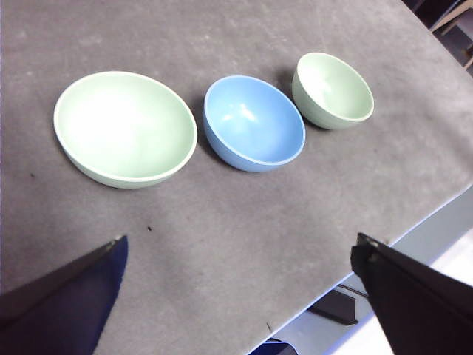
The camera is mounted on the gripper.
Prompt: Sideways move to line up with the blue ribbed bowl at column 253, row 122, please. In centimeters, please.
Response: 1.6 centimeters to the right, roughly.

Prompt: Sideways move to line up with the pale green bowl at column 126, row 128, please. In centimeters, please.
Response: 13.4 centimeters to the left, roughly.

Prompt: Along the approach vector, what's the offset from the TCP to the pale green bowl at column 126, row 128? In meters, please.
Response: About 0.271 meters along the axis.

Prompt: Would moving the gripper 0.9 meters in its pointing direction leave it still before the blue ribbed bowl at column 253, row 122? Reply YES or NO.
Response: NO

